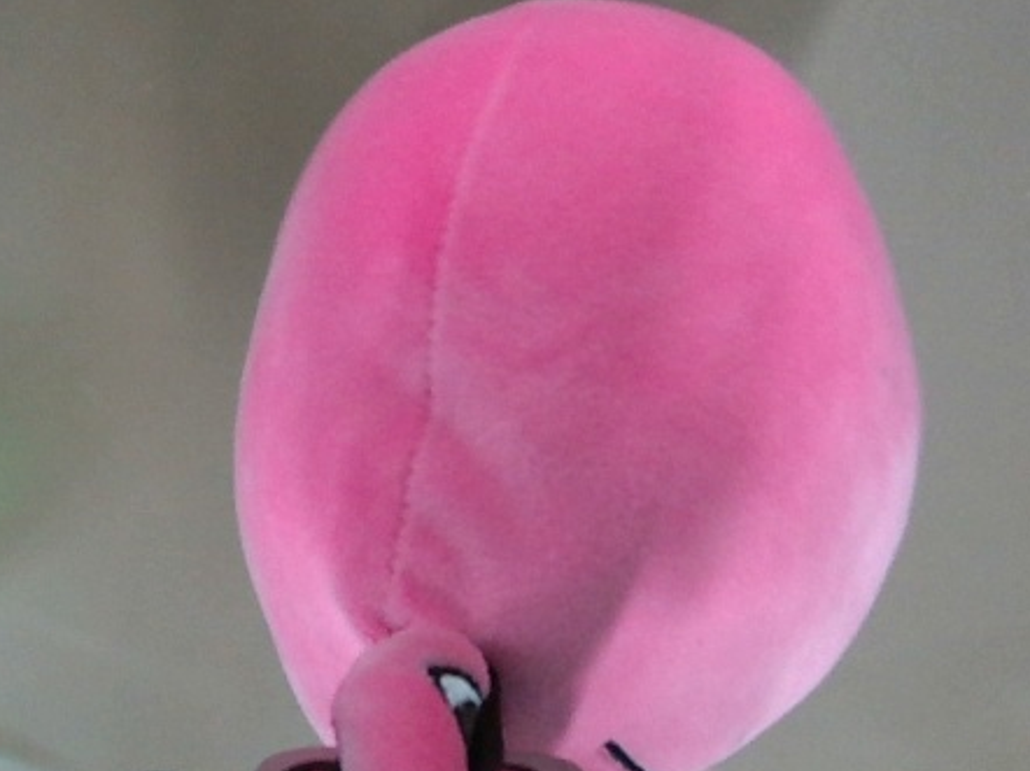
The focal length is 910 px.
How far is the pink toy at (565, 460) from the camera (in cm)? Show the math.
Physical span ~ 16.3 cm
Edge pixels: (243, 537), (914, 378)
Apparent span = sqrt((914 - 243)**2 + (537 - 378)**2) = 690 px
Depth = focal length * physical span / apparent span = 910 * 16.3 / 690 = 21.5 cm
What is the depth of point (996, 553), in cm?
48.0
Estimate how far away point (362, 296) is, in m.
0.212
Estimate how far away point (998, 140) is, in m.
0.386
